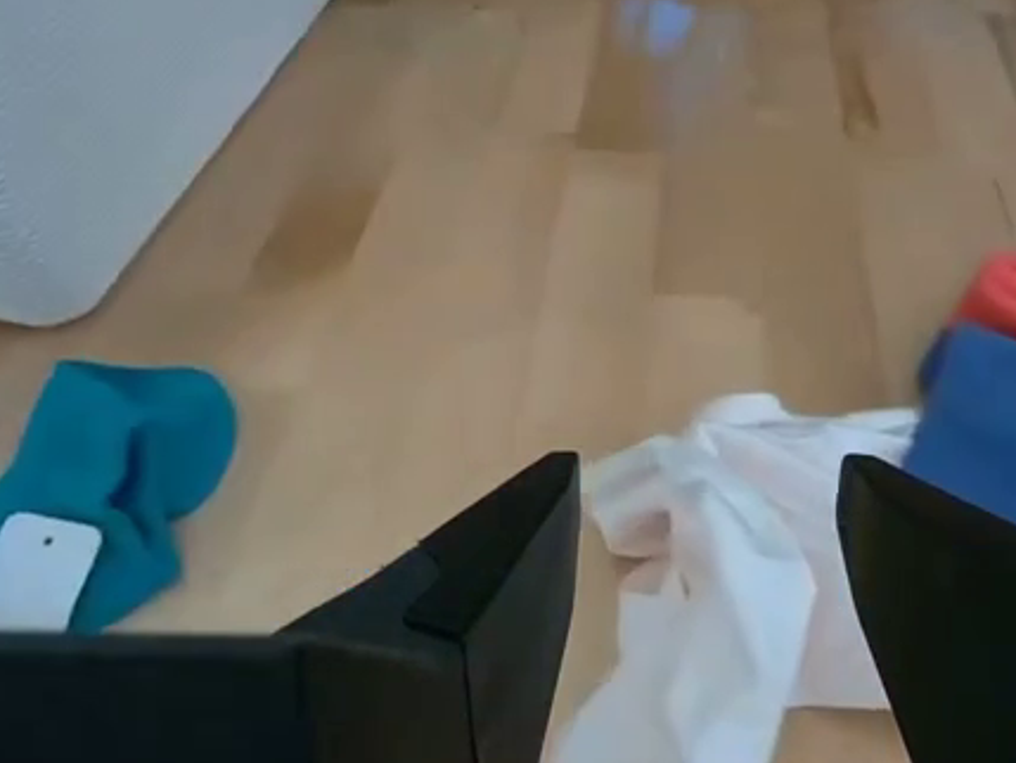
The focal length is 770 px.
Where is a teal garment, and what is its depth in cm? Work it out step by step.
Position in the image: (124, 456)
Opposite edges: (22, 438), (174, 542)
Apparent size = sqrt((174 - 22)^2 + (542 - 438)^2) = 184 px
Real size ≈ 6.4 cm
Depth = focal length * real size / apparent size = 770 * 6.4 / 184 = 26.8 cm
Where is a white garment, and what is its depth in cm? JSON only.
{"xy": [714, 501], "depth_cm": 21.2}
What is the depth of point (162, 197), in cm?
36.3
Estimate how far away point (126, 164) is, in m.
0.329
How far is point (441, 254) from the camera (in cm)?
35.1
